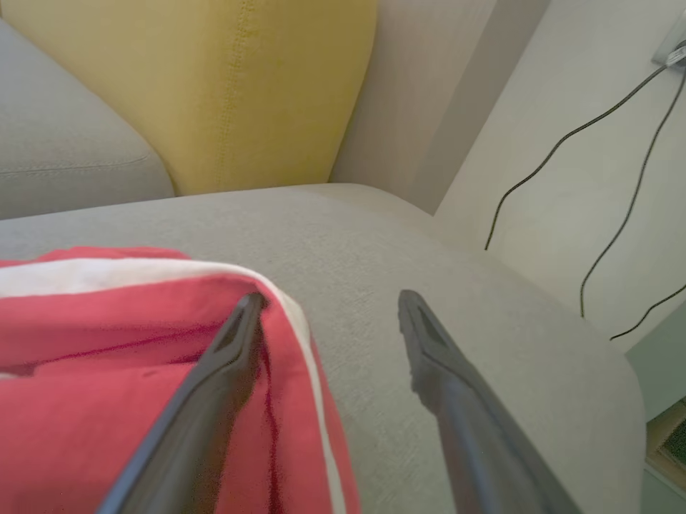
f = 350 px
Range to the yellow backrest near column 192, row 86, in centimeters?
That's 47.3 cm.

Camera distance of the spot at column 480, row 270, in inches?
Looks like 18.5 in.

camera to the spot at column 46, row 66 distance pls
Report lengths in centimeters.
It's 64.1 cm away.

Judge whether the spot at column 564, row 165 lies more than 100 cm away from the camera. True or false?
false

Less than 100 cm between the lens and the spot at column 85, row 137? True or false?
true

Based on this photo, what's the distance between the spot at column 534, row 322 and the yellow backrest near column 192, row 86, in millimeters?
Estimated: 530 mm.

